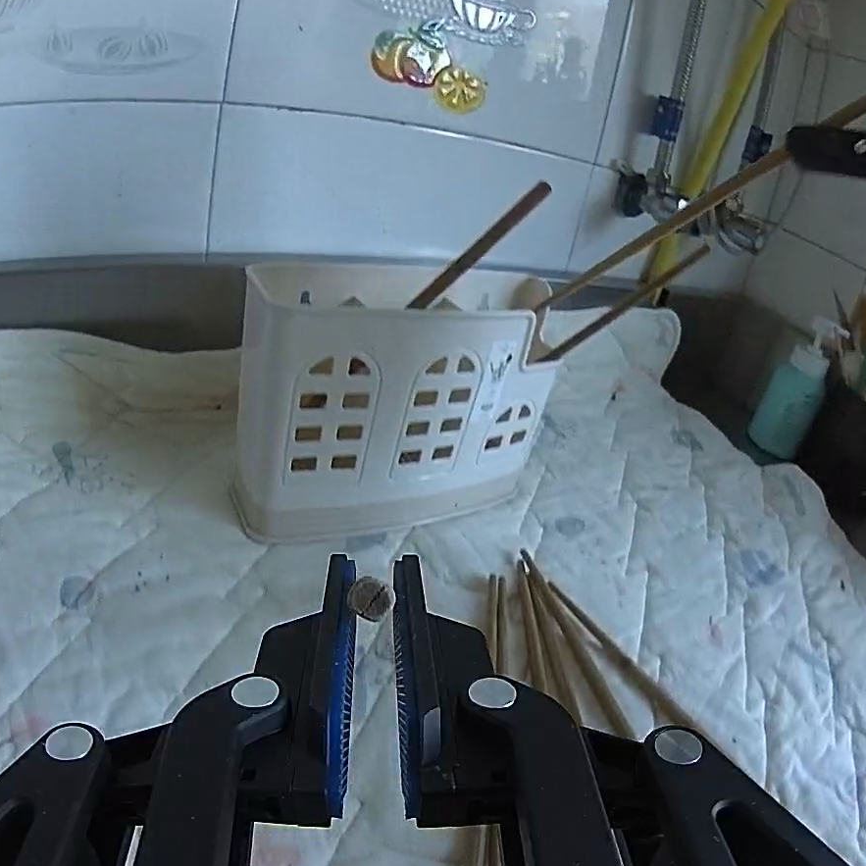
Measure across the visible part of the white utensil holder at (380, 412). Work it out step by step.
Real size ≈ 15.5 cm
Edge pixels: (392, 527), (399, 267)
Size in the image = √((399 − 392)² + (527 − 267)²) = 260 px
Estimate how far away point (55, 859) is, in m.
0.04
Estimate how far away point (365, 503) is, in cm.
34.6
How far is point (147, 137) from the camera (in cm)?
34.4
